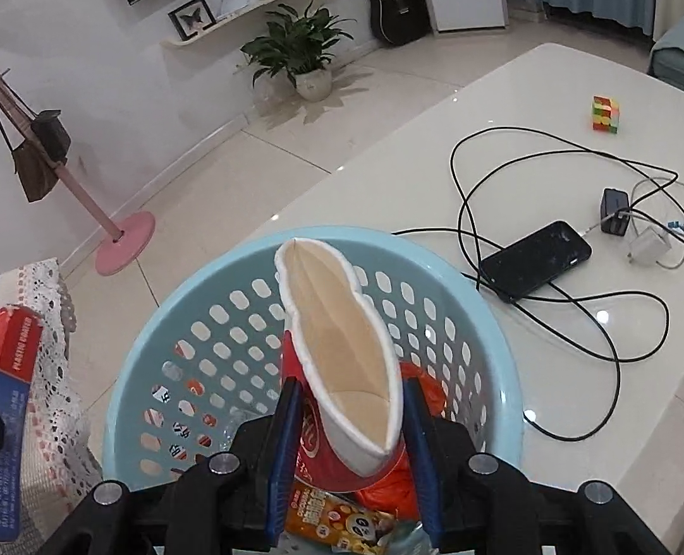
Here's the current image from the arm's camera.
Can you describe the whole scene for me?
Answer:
A gripper is holding a squashed red and white container with a tan inside over a light blue plastic basket that has wrappers and other items in it. Beside it is a glossy white table with a phone, a puzzle cube and tangled black cable. A potted plant and a pink stand with bags hanging on it are near the wall.
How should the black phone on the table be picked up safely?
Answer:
Grip it gently by its edges and take care not to pull on the cable plugged into it.
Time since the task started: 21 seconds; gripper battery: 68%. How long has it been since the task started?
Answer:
It has been 21 seconds since the task started.
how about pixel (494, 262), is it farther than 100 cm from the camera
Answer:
No.
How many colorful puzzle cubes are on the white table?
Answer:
One puzzle cube
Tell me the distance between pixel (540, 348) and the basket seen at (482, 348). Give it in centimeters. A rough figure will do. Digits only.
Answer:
29
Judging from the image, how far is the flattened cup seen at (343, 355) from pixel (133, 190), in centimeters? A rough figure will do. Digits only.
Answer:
195
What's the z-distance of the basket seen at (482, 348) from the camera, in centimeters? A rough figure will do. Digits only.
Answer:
19
